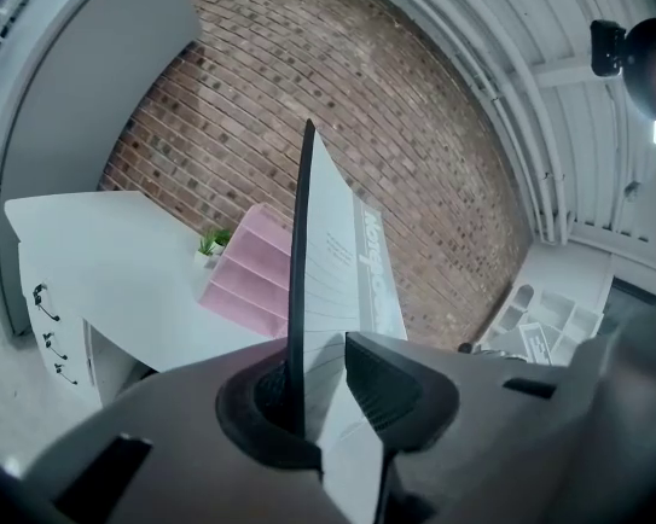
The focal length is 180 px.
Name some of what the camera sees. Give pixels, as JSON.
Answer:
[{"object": "notebook", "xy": [332, 258]}]

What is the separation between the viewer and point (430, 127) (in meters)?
0.77

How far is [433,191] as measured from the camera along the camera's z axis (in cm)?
90.7

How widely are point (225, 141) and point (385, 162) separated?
2.381 ft

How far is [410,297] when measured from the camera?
113.8 centimetres

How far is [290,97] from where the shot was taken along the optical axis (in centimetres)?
57.7

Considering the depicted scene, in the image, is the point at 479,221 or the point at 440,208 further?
the point at 479,221

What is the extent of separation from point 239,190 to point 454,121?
1272 millimetres

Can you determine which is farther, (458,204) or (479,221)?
(479,221)

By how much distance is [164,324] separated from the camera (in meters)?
0.29

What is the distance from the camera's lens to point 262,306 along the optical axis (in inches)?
17.18

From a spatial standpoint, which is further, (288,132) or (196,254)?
(288,132)

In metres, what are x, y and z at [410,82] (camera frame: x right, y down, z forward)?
(0.438, -0.933, 0.649)

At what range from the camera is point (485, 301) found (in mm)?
1513

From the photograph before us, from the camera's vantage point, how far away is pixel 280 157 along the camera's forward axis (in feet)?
2.18

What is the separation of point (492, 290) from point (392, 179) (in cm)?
167.7

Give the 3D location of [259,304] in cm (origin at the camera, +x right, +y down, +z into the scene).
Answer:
(-16.9, 10.7, 43.2)

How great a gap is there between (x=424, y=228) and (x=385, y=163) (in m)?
0.45
